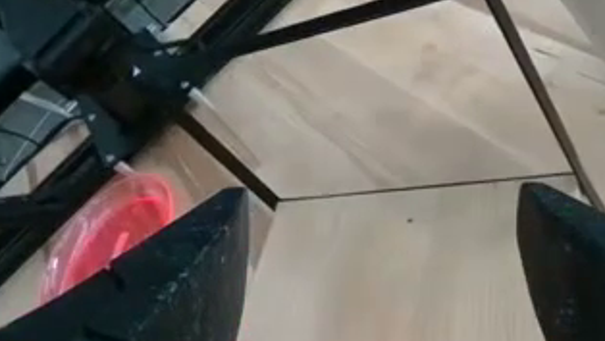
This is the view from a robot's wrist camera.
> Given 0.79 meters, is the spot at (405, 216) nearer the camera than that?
yes
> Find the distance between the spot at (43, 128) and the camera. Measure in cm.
The depth of the spot at (43, 128) is 84.2 centimeters.
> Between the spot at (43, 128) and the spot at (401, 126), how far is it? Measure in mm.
In the real scene, the spot at (401, 126) and the spot at (43, 128) are separated by 564 millimeters, point to point.
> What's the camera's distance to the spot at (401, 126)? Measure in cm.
In camera coordinates, the spot at (401, 126) has a depth of 46.7 centimeters.
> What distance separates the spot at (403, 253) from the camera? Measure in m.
The z-distance from the camera to the spot at (403, 253) is 0.345 meters.
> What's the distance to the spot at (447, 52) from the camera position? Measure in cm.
The depth of the spot at (447, 52) is 48.2 centimeters.
